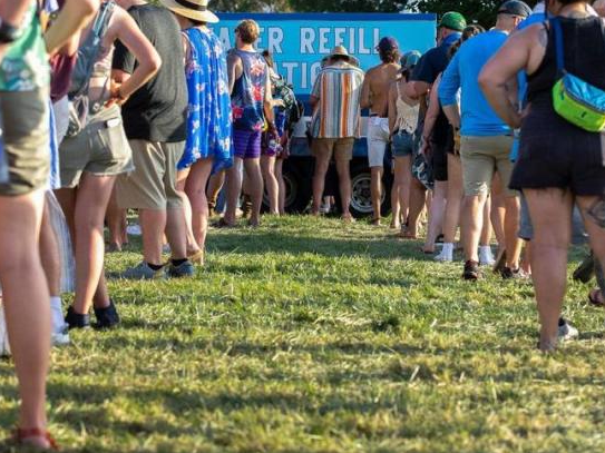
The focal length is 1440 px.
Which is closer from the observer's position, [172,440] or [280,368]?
[172,440]

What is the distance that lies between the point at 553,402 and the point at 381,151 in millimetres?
11867

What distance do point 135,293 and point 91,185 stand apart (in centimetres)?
181

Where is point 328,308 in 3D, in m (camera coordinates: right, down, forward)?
(0.15, 0.48, 8.40)

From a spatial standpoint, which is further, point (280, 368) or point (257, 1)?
point (257, 1)

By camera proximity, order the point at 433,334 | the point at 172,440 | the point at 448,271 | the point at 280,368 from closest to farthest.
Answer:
the point at 172,440, the point at 280,368, the point at 433,334, the point at 448,271

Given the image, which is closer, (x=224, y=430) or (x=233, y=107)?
(x=224, y=430)

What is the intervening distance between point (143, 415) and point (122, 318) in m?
2.71

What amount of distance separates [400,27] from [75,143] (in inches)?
565

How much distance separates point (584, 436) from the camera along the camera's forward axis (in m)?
4.95

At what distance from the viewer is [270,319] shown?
312 inches

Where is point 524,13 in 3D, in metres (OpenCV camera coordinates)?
(1.60, -1.54, 10.33)

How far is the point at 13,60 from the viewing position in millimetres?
4283

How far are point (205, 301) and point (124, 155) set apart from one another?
169 cm

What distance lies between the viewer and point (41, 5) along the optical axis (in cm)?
549

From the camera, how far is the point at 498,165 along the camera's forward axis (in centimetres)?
1069

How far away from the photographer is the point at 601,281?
6974 mm

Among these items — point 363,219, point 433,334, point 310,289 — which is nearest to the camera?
point 433,334

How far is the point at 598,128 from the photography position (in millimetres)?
6568

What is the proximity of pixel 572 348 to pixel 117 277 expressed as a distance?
3.89m

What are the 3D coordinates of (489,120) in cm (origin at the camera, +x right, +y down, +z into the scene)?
(136, -77, 1042)

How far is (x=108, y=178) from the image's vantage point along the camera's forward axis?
7.31 m

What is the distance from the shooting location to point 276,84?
17.1m
